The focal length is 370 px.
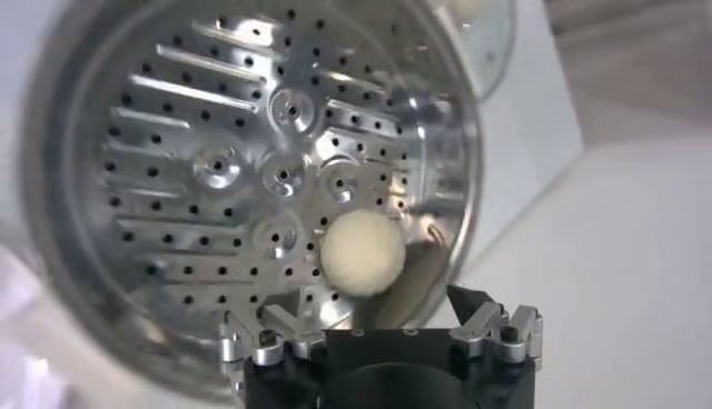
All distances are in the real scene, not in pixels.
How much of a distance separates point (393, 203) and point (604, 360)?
0.302 meters

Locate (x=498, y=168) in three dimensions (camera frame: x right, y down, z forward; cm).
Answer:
(23.8, -7.3, 62.0)

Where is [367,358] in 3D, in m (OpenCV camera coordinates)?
(0.004, 0.059, 0.146)

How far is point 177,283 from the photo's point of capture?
0.269m

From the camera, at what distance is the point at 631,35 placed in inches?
40.04

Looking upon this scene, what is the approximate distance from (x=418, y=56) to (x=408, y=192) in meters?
0.118

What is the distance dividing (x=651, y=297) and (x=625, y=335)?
0.208 ft

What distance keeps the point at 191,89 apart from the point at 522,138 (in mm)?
558

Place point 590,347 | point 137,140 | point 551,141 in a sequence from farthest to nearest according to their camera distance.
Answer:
1. point 551,141
2. point 590,347
3. point 137,140

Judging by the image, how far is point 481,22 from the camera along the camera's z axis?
0.564m

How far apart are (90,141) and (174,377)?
6.13 inches

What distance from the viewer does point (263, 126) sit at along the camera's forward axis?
0.931 ft

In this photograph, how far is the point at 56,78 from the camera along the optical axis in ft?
0.620

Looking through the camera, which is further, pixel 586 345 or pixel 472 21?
pixel 472 21

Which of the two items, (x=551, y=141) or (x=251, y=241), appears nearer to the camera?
(x=251, y=241)

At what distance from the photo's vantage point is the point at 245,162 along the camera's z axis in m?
0.281

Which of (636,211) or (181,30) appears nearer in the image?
(181,30)

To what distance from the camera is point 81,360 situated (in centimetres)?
20.3

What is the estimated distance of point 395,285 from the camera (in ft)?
1.086

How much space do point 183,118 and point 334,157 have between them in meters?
0.119

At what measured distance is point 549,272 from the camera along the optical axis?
534mm

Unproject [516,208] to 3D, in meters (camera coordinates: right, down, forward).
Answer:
(0.282, -0.005, 0.652)

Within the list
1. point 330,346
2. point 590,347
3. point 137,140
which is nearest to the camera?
point 330,346
